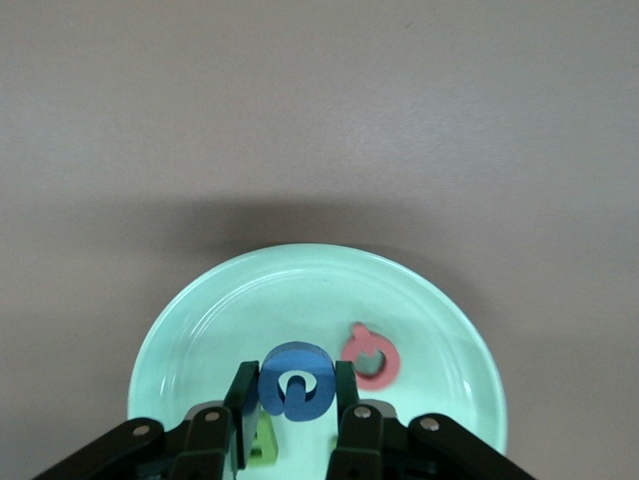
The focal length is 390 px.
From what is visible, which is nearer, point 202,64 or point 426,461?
point 426,461

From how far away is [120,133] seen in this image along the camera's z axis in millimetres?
208

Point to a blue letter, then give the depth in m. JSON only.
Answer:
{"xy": [297, 382], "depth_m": 0.149}

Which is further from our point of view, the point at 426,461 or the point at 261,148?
the point at 261,148

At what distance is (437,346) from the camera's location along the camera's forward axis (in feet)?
0.681

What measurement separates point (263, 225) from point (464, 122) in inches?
4.65

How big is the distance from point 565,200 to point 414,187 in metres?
0.078

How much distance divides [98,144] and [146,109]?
34mm

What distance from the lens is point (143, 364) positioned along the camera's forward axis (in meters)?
0.202

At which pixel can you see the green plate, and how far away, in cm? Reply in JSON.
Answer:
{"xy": [449, 329], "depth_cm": 19.9}

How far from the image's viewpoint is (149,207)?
0.213 m

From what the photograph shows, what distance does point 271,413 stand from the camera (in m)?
0.148

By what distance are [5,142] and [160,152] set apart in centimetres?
8.8

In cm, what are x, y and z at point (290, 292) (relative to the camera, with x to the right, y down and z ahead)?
(-1.7, 2.8, 21.0)

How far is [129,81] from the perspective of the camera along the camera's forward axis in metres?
0.203

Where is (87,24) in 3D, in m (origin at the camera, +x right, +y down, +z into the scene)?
(-0.123, -0.113, 0.200)

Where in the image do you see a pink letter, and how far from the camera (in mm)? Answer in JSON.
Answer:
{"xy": [372, 358], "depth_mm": 211}

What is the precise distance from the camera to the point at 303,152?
0.204 metres

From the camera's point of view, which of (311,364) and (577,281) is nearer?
(311,364)

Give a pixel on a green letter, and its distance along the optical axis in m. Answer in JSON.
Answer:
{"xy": [264, 442], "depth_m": 0.217}

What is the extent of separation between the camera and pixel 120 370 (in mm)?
229
